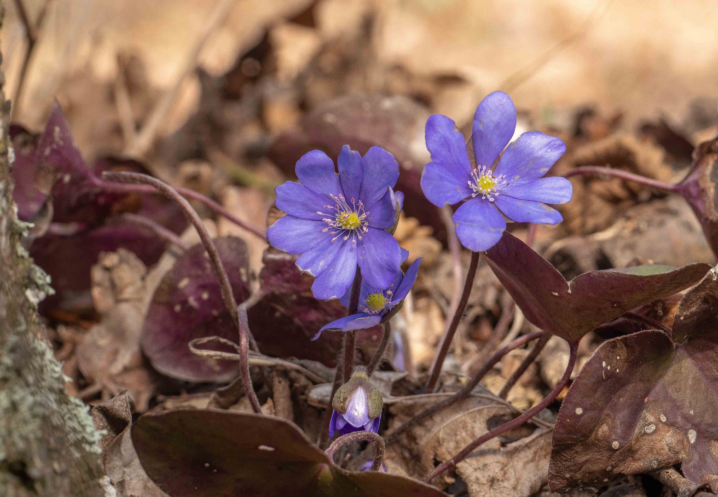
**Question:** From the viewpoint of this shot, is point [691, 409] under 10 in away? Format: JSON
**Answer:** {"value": true}

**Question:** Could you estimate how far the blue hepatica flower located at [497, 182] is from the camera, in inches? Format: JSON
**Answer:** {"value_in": 6.3}

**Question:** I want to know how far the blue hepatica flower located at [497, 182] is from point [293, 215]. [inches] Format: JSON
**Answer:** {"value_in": 1.5}

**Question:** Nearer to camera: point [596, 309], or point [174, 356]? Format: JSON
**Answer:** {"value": "point [596, 309]"}

